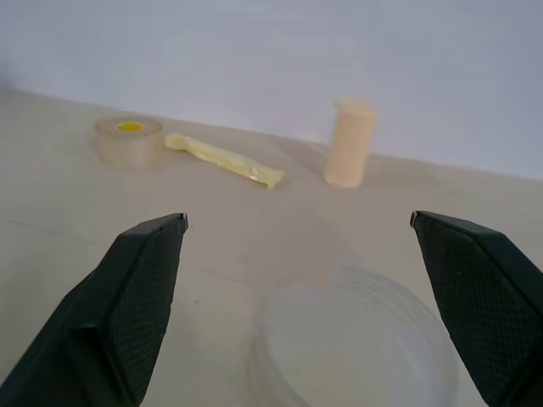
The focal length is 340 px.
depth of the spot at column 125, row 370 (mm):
62
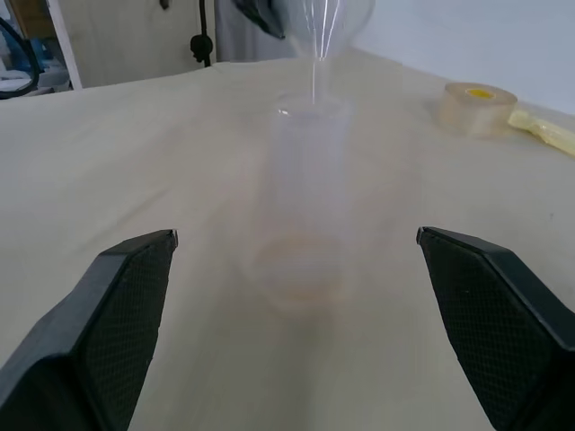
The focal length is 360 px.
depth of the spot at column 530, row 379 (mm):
60
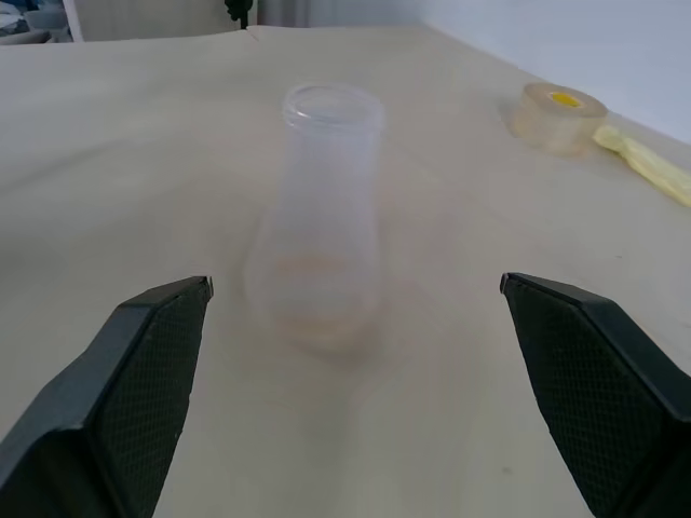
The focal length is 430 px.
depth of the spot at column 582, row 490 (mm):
72
